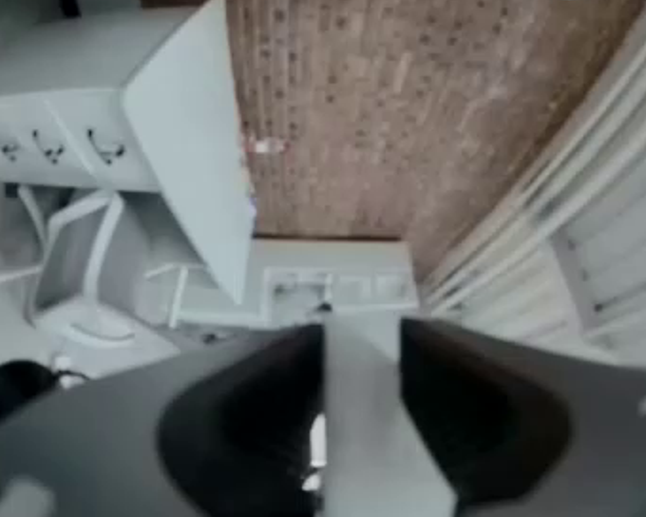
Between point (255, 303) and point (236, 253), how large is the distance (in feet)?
2.61

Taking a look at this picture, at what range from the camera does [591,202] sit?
137.8 cm

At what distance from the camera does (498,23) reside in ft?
2.43

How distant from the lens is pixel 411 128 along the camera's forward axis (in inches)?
50.62

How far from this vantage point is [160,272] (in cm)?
129.5

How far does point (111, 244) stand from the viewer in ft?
2.80

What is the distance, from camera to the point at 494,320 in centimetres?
257.9

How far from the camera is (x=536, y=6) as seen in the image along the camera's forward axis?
0.64 meters

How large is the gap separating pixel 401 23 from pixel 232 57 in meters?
0.70

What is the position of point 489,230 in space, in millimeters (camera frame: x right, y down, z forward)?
(1299, -168, 2034)

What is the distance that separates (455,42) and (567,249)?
159.0cm

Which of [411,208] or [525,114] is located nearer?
[525,114]

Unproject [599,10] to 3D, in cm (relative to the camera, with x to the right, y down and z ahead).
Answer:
(116.9, -96.7, 56.7)

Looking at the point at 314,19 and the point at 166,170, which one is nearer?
the point at 166,170

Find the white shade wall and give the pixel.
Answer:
(371, 474)

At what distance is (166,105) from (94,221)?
430mm

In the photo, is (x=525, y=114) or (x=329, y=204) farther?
(x=329, y=204)

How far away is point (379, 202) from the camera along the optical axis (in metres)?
1.89
